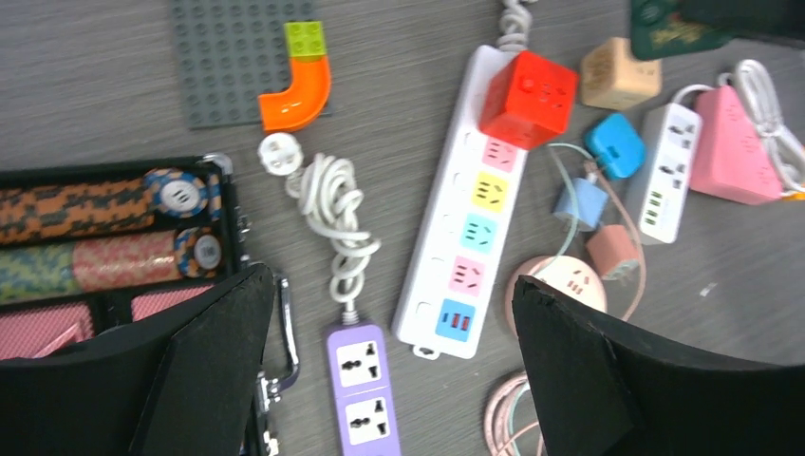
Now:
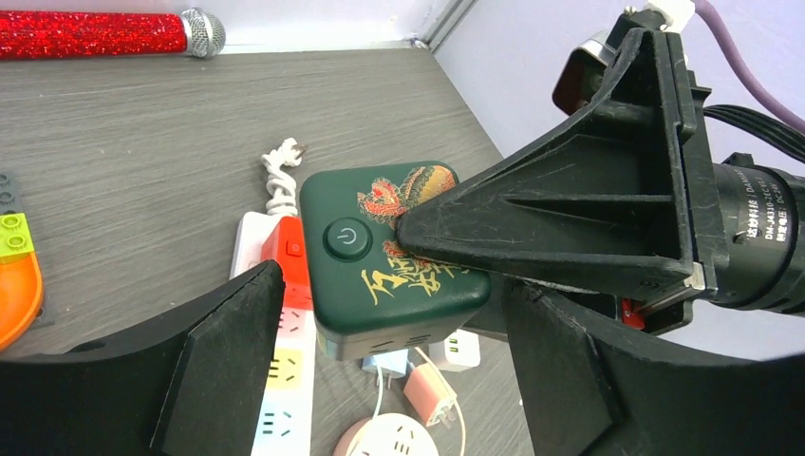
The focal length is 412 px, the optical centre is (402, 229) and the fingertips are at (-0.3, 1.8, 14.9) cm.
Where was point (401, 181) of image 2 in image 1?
out of view
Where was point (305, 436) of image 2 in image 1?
[497, 251]
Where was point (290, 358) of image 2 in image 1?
[497, 185]
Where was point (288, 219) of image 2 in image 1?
[524, 55]
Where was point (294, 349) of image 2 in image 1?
[502, 179]
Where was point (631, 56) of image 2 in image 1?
out of view
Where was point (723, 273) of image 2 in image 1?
out of view
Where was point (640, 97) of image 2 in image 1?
out of view
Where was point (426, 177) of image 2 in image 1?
out of view
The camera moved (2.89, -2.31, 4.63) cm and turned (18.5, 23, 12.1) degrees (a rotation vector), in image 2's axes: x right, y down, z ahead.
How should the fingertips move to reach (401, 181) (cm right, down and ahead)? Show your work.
Same point in image 1: out of view, so can't triangulate
Depth by eye ≈ 14.0 cm
Right of the camera = (x − centre x) × depth ÷ focal length = (401 − 402) × 14.0 ÷ 412 = 0.0 cm
Down from the camera = (y − centre y) × depth ÷ focal length = (181 − 229) × 14.0 ÷ 412 = -1.6 cm
Offset = (right, down, depth) − fingertips = (0.0, -1.6, 14.0) − (-0.3, 1.8, 14.9) = (0.3, -3.4, -0.9) cm
Between the fingers? no
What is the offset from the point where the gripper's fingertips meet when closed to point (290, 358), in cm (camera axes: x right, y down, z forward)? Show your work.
Same point in image 1: (497, 185)
Lens distortion: small
With the camera's turn undone = (497, 185) rotated by (-18.5, -23, -12.1) degrees = (332, 319)
Parallax in x = 332 − 290 = 42 px
Pixels from centre = 332 − 402 = -70 px
Depth = (focal length × move right − pixels from centre × move ahead) ÷ parallax = (412 × 2.89 − (-70) × 4.63) ÷ 42 = (1190.68 − (-324.1)) ÷ 42 = 1514.78 ÷ 42 = 36.1 cm
Right of the camera ≈ -9.9 cm
Down from the camera ≈ 11.4 cm
Offset = (right, down, depth) − fingertips = (-9.9, 11.4, 36.1) − (-0.3, 1.8, 14.9) = (-9.6, 9.6, 21.2) cm
Between the fingers? no
